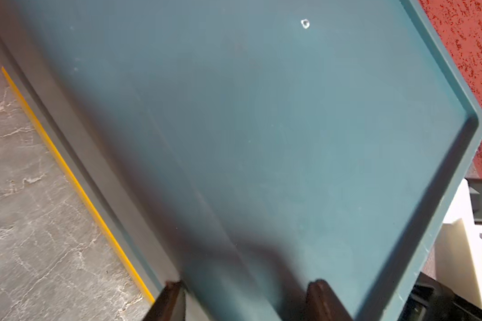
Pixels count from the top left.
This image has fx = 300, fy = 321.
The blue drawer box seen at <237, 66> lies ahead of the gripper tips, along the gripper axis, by 4.4 centimetres.
